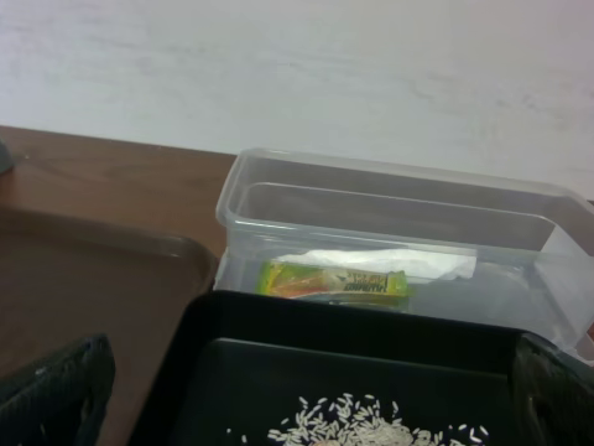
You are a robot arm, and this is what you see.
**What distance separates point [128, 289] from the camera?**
34.1 cm

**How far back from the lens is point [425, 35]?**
52.3 cm

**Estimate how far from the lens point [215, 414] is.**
25.5 cm

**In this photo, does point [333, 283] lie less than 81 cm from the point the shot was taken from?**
Yes

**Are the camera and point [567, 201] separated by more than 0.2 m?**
Yes

